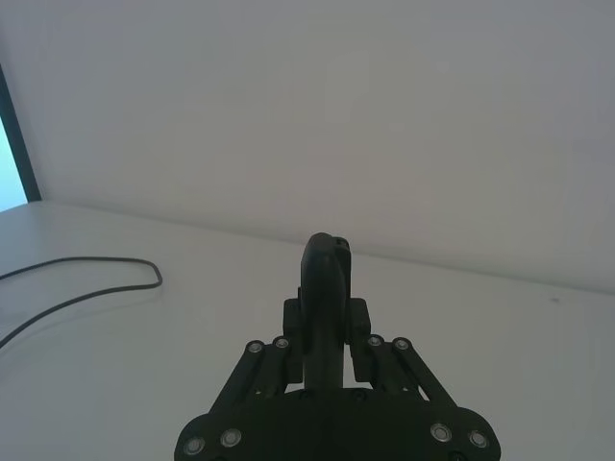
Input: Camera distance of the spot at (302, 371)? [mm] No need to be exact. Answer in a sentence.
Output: It's about 152 millimeters away.
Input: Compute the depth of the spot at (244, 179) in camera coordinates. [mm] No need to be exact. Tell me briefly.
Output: Around 565 millimeters.
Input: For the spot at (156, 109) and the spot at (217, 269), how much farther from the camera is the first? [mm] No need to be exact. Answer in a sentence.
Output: The gap is 73 millimeters.
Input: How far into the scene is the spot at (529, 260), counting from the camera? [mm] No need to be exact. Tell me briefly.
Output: Approximately 490 millimeters.
